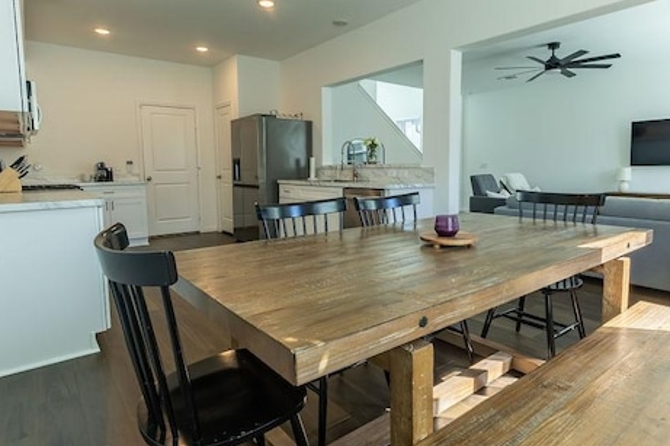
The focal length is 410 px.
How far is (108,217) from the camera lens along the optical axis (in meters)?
5.78

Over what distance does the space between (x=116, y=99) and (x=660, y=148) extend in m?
8.38

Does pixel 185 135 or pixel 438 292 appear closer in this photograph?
pixel 438 292

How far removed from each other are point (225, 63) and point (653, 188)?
7.13m

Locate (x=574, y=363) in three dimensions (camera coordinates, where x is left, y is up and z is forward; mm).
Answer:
(-749, -437, 1294)

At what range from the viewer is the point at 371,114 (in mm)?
6993

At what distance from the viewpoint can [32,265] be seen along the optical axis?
7.72 feet

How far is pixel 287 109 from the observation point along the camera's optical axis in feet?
21.0

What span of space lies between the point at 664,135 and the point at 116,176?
8424 mm

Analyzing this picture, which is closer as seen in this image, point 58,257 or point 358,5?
point 58,257

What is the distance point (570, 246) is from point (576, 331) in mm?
1320

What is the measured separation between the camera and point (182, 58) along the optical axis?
6318mm

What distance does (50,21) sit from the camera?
4664 mm

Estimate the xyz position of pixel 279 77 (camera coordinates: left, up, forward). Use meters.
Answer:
(0.87, 2.31, 6.47)

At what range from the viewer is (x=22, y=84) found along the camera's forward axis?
229 centimetres

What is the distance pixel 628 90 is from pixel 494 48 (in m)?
2.95

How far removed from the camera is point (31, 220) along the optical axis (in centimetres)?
233

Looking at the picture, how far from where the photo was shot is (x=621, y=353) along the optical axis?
136 cm

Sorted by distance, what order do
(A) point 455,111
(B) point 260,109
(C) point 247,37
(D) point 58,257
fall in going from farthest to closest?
1. (B) point 260,109
2. (C) point 247,37
3. (A) point 455,111
4. (D) point 58,257

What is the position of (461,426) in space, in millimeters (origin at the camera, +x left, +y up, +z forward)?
(-301, -480, 994)

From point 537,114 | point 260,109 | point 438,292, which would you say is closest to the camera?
point 438,292

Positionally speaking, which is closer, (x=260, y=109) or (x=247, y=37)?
(x=247, y=37)

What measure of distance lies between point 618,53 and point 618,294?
569cm
